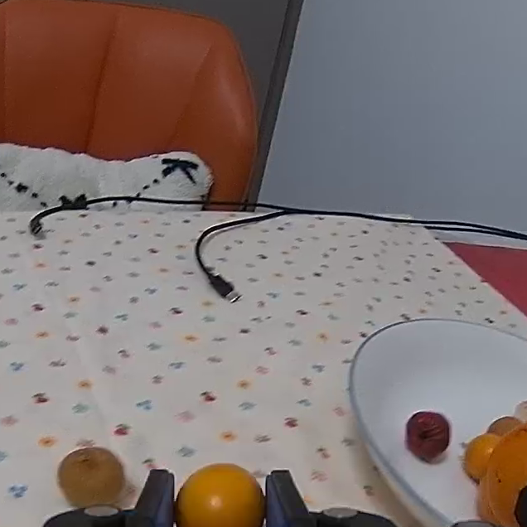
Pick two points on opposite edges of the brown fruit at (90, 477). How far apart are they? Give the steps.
Physical size ≈ 2.9 cm
Endpoints: (56, 478), (127, 476)
Apparent size = √((127 - 56)² + (478 - 476)²) = 71 px
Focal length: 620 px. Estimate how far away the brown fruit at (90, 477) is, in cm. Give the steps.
Distance from the camera = focal length × physical size / apparent size = 620 × 2.9 / 71 = 25.3 cm
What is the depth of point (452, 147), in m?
1.212
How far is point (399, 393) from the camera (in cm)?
33.9
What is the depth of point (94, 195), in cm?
77.9
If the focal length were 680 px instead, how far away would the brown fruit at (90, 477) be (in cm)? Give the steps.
Distance from the camera = focal length × physical size / apparent size = 680 × 2.9 / 71 = 27.8 cm
